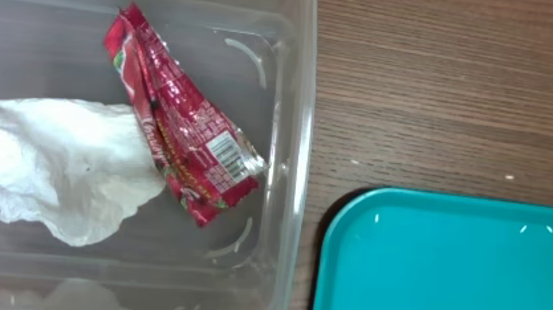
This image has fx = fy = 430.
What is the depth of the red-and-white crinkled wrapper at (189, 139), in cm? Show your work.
True size ~ 13.3 cm
Edges: (108, 34), (238, 202)
Size in pixels = sqrt((238 - 108)**2 + (202 - 34)**2) = 212 px
Distance from the camera = focal length * true size / size in pixels = 430 * 13.3 / 212 = 27.0 cm
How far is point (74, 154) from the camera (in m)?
0.256
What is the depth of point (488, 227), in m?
0.322
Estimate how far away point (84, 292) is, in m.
0.289
